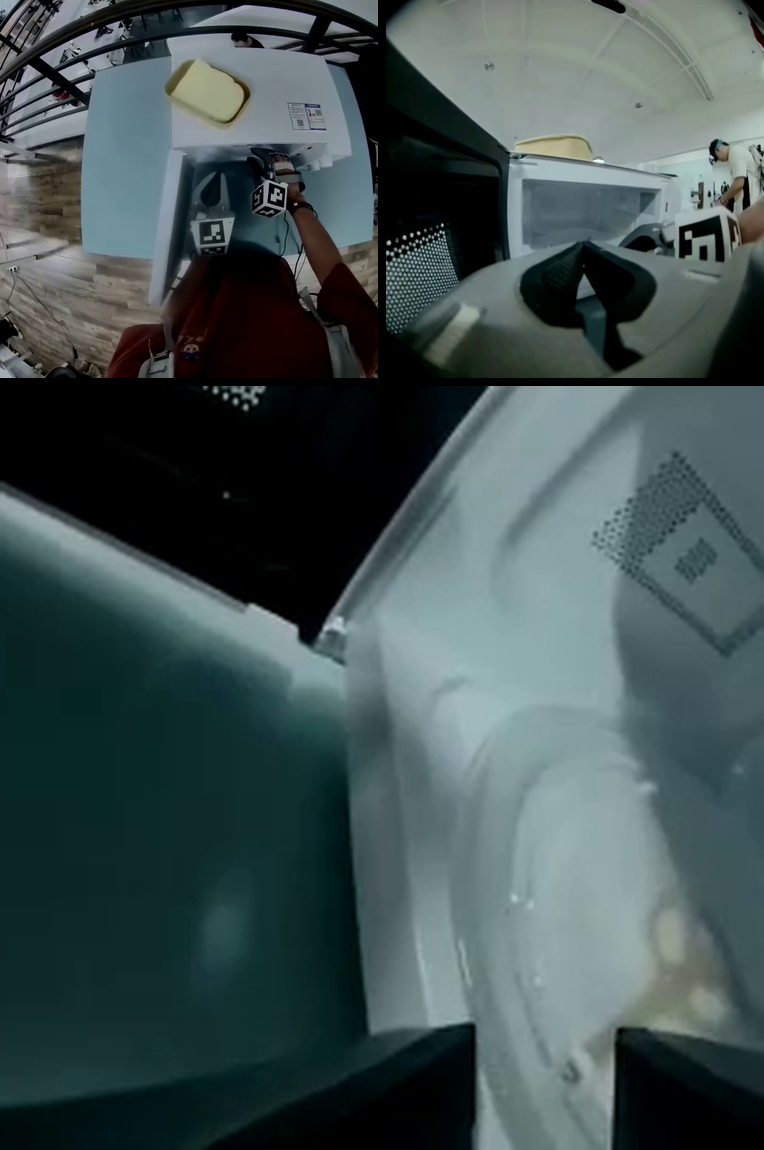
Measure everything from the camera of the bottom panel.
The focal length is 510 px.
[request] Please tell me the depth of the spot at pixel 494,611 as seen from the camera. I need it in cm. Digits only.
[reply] 21.8
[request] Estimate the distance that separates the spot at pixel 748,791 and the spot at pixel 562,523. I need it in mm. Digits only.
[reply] 230
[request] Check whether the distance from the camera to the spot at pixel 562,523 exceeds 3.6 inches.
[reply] yes
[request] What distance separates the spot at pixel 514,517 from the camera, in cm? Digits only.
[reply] 18.2
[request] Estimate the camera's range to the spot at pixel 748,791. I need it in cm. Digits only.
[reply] 28.7
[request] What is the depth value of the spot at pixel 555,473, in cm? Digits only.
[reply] 16.5
